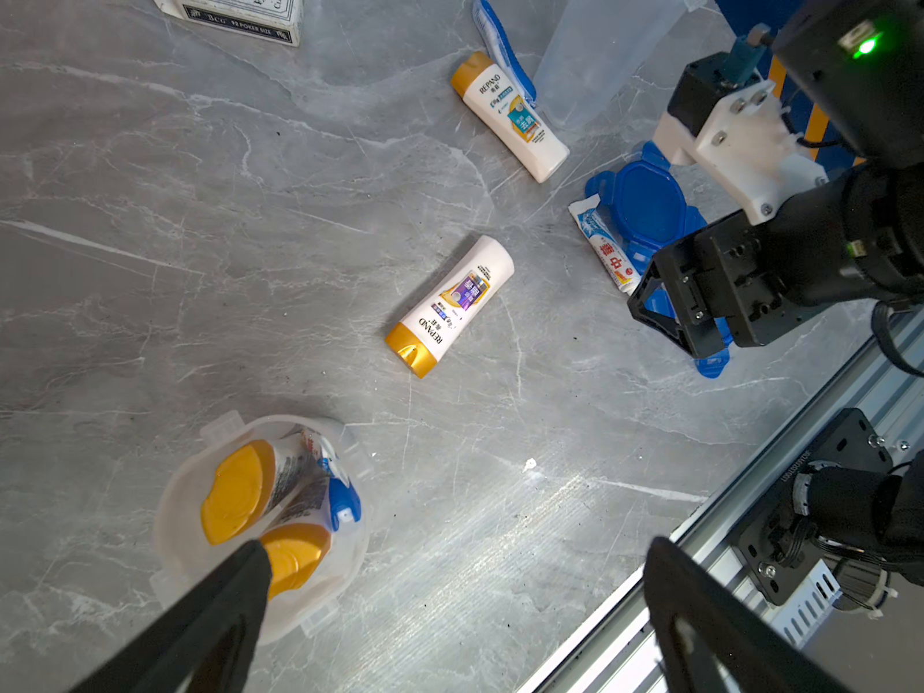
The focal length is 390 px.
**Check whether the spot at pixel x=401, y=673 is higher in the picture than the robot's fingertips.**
No

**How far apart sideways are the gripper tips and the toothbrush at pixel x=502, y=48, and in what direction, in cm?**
Right by 4.1 centimeters

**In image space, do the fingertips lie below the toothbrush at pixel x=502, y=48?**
Yes

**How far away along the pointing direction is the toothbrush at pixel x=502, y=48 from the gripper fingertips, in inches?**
~14.8 inches

